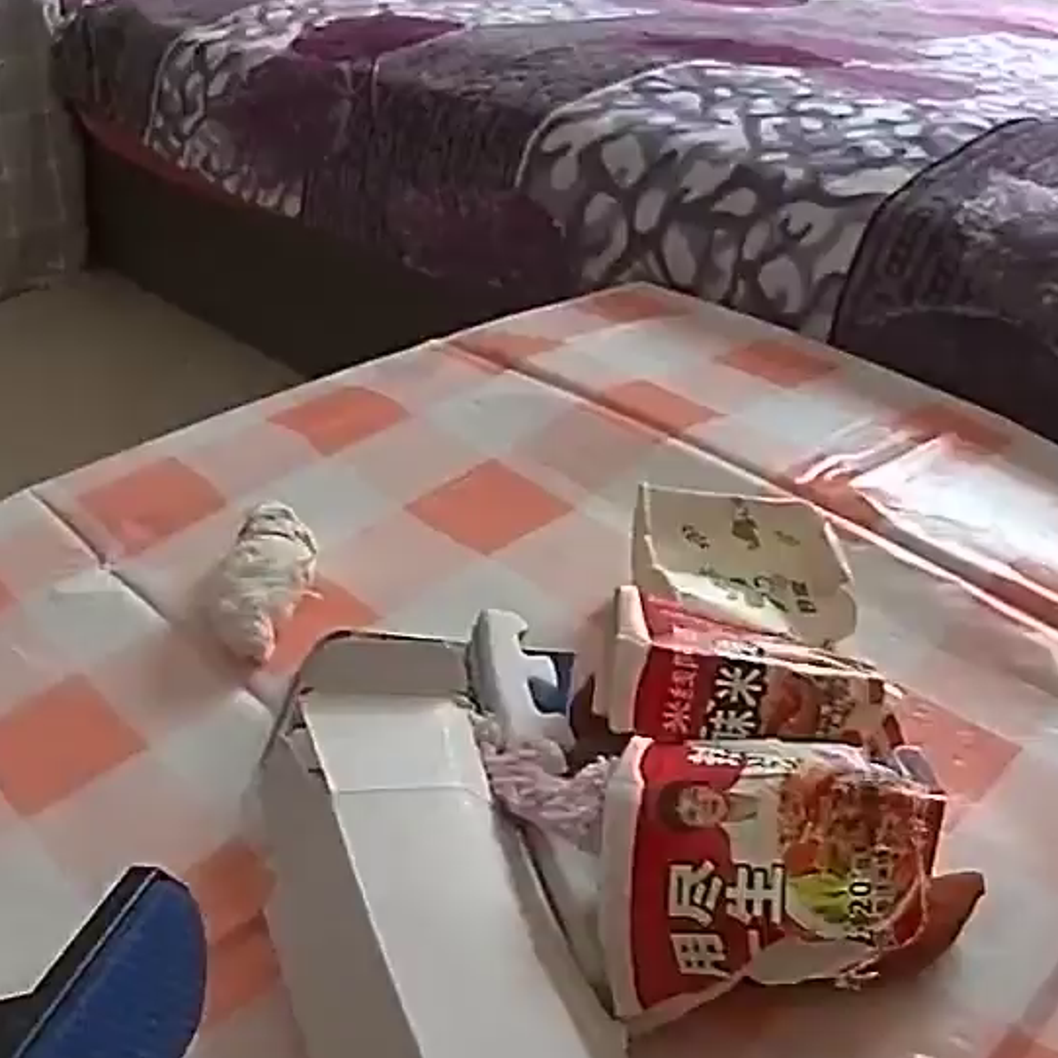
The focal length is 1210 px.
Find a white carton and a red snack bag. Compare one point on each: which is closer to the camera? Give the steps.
White carton: pixel (465, 1051), depth: about 25.4 cm
Red snack bag: pixel (748, 857), depth: about 29.2 cm
Comparison: 25.4 < 29.2
Closer to the camera: white carton
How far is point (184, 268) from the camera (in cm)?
128.8
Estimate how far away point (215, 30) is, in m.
1.141
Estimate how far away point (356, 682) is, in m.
0.331
